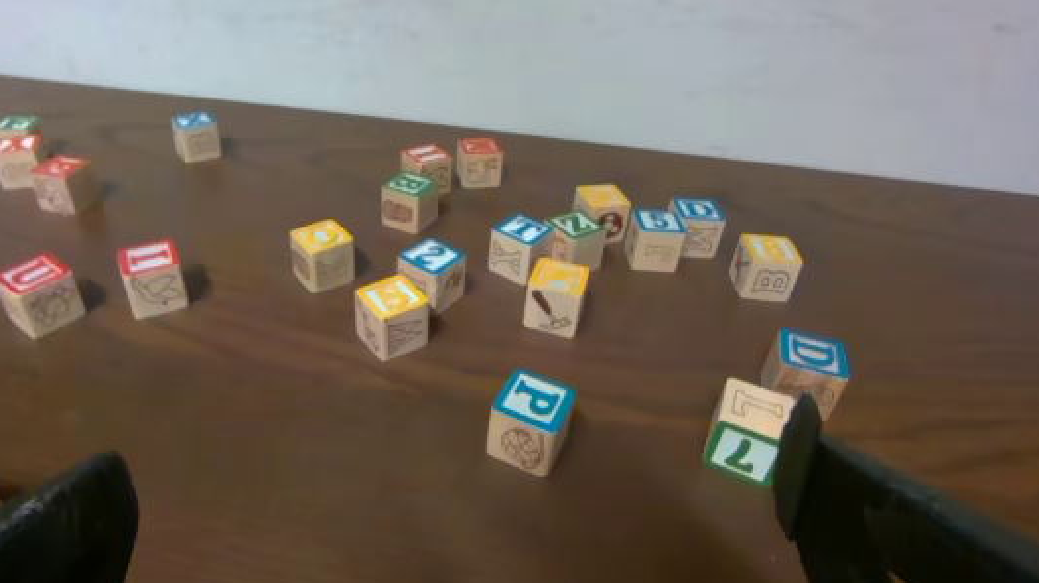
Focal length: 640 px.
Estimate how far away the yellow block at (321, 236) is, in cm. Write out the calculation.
Real size ≈ 2.9 cm
Opposite edges: (298, 243), (345, 229)
Size in the image = √((345 - 298)² + (243 - 229)²) = 49 px
Depth = focal length × real size / size in the image = 640 × 2.9 / 49 = 37.9 cm
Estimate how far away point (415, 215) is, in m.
0.437
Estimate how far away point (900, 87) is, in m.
0.514
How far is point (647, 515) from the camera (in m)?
0.269
